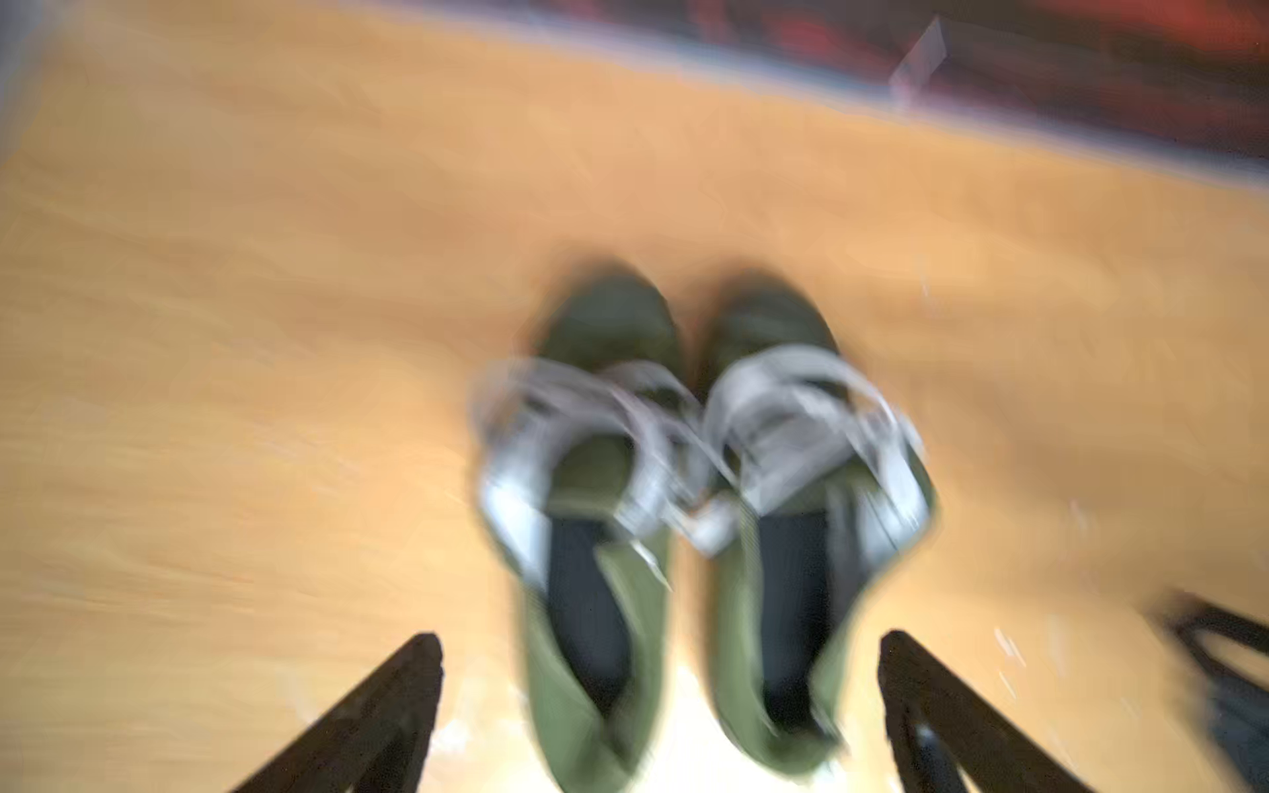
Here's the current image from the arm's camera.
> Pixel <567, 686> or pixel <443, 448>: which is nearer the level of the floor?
pixel <443, 448>
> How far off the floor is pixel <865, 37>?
4.3cm
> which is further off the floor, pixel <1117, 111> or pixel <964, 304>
pixel <1117, 111>
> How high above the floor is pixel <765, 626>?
4.0cm
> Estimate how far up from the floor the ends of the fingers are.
18.3cm
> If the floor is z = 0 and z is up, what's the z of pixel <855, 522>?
6.1cm
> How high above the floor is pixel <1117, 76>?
5.2cm
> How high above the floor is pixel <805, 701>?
4.1cm
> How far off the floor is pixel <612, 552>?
4.9cm
